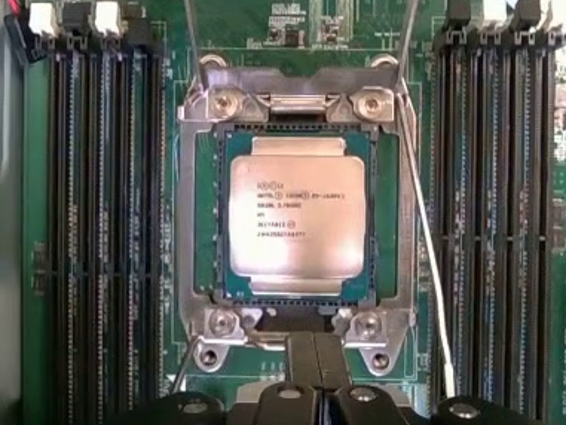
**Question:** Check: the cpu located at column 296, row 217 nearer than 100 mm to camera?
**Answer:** no

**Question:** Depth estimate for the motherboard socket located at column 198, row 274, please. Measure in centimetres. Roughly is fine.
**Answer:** approximately 19 cm

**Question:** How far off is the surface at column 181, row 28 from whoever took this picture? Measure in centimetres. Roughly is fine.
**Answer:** approximately 19 cm

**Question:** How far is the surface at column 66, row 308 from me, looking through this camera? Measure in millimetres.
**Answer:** approximately 193 mm

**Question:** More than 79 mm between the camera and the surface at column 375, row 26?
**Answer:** yes

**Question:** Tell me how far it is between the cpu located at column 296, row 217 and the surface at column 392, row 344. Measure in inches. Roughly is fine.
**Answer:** approximately 2 in

